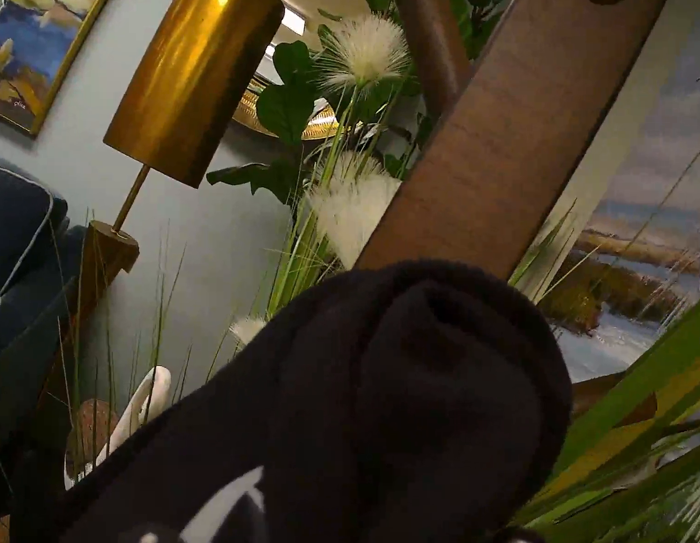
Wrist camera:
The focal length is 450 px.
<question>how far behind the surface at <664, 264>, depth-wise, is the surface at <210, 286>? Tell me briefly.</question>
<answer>The surface at <210, 286> is 85 cm farther back.</answer>
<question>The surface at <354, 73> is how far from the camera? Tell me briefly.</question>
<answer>Roughly 76 cm.</answer>
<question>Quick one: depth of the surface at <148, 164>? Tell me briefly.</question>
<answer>85 cm from the camera.</answer>
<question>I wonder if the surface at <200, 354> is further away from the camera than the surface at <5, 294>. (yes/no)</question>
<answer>Yes</answer>
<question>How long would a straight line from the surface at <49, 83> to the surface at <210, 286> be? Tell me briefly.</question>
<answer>Looks like 80 cm.</answer>
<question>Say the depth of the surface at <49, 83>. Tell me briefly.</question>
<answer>Looks like 127 cm.</answer>
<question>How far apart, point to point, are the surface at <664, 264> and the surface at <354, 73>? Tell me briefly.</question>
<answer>It's about 58 cm.</answer>
